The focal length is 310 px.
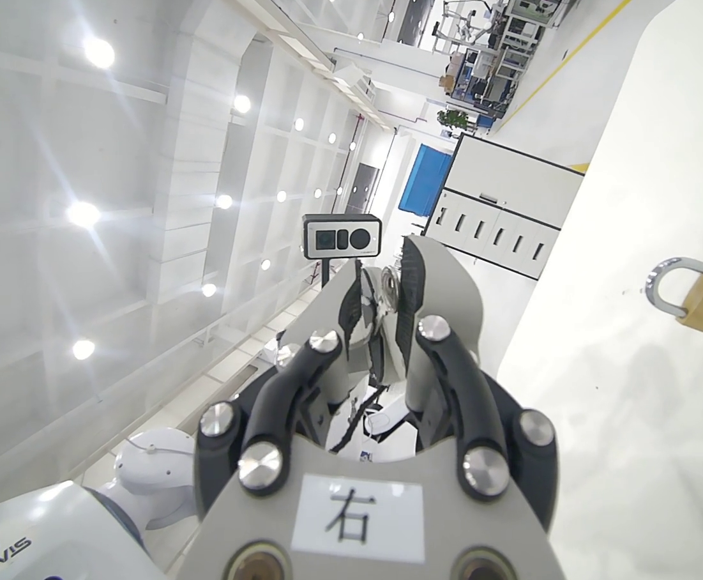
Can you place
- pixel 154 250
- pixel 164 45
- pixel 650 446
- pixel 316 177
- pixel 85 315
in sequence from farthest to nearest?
pixel 316 177
pixel 154 250
pixel 85 315
pixel 164 45
pixel 650 446

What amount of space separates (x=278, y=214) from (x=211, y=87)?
2402 mm

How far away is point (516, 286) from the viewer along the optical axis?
249.5cm

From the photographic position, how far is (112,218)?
2.83 m

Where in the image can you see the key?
(390, 287)

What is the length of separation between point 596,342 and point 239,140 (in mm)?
4361

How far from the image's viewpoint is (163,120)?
2.82 m

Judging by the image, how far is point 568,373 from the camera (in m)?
0.35

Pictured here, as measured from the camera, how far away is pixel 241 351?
557.4 cm

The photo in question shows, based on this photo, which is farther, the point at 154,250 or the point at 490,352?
the point at 154,250

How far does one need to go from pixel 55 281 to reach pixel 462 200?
3.55 meters

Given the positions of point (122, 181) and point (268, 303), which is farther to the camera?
point (268, 303)

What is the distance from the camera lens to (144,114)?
2.65m

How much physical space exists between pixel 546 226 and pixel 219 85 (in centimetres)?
347.7

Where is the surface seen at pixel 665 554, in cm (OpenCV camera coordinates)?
(20.0, 17.3, 17.3)

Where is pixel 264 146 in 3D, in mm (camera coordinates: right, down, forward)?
(-1229, -2071, 4205)

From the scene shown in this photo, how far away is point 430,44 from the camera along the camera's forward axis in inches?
215.22

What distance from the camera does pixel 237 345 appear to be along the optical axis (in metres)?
5.51
